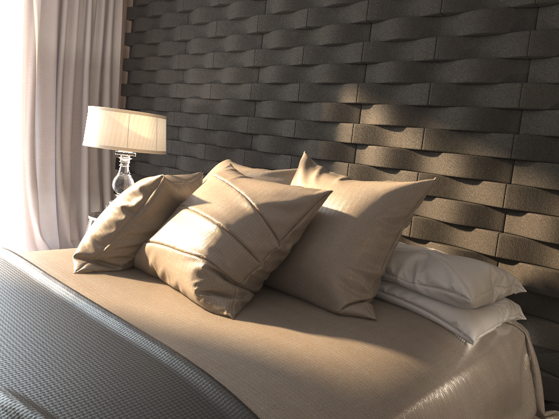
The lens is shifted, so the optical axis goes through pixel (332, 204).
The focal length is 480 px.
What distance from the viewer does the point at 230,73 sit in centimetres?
299

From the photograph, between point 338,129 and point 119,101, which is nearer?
point 338,129

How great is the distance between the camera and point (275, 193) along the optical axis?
1.57 m

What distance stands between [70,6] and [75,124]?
869 mm

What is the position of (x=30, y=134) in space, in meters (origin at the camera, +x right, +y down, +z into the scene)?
(-2.10, -0.49, 3.35)

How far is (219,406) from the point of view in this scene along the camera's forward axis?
92cm

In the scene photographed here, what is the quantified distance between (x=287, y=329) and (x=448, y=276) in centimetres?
59

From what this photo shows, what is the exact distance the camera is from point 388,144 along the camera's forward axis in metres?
2.30

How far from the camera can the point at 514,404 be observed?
5.24 ft

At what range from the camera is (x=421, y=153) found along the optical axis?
7.20 ft

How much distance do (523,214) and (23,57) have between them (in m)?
3.44

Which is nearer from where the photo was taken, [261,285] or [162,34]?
[261,285]

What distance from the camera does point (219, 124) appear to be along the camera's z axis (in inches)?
122

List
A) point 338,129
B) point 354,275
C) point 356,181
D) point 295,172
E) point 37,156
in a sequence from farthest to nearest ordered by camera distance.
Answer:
point 37,156, point 338,129, point 295,172, point 356,181, point 354,275

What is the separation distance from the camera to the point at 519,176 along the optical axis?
75.5 inches

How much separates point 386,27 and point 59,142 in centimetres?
264

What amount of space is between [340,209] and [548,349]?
3.24ft

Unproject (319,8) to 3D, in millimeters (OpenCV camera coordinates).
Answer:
(-66, -1041, 2545)

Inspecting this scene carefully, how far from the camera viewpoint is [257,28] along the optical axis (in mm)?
2840

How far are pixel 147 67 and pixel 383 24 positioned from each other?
6.94 ft

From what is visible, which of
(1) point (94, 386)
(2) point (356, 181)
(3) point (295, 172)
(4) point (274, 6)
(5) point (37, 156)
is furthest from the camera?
(5) point (37, 156)

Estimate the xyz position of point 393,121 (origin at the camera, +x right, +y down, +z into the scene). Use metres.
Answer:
(0.29, -0.39, 2.24)
